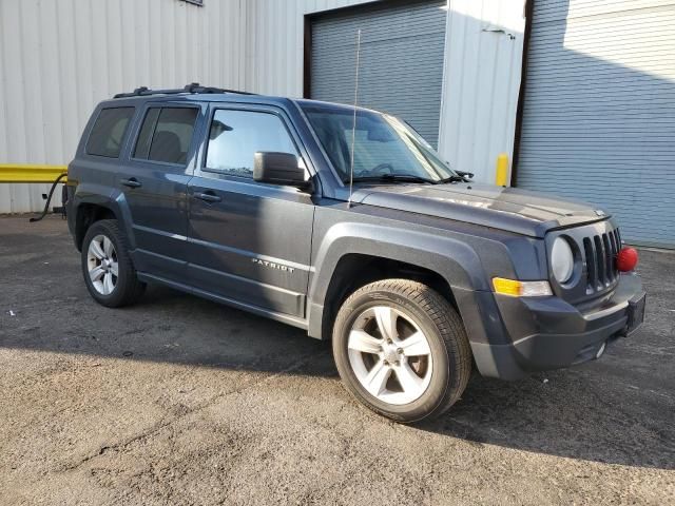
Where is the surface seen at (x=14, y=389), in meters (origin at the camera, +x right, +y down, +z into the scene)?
(-1.96, 0.83, 3.24)

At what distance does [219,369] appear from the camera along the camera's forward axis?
3627 millimetres

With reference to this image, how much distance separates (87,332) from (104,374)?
2.94 ft

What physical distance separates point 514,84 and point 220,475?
934 centimetres

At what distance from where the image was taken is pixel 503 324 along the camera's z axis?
2615 mm

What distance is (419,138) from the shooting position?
175 inches

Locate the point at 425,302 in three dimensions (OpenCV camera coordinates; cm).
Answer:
(46, 26, 279)

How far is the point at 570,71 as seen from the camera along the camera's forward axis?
948cm

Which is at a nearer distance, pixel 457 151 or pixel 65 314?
pixel 65 314

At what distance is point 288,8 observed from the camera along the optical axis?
13.4 m

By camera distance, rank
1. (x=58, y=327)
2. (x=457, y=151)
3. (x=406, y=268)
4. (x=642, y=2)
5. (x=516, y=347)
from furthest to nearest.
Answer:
(x=457, y=151) → (x=642, y=2) → (x=58, y=327) → (x=406, y=268) → (x=516, y=347)

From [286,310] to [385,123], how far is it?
170 centimetres

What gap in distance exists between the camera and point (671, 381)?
3689mm

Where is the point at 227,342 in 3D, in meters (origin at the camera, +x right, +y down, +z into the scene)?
(-0.85, 0.69, 4.14)

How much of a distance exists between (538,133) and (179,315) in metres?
7.90

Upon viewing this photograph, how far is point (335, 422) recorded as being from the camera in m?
2.98

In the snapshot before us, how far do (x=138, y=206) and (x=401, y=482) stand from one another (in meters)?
3.11

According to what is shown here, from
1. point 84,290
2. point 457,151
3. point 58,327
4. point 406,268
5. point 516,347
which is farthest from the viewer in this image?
point 457,151

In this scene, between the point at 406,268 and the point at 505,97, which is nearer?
the point at 406,268

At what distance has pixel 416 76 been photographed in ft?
37.5

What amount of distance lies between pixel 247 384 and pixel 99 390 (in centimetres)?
89

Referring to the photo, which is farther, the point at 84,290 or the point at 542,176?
the point at 542,176

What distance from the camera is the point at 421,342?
2859 millimetres
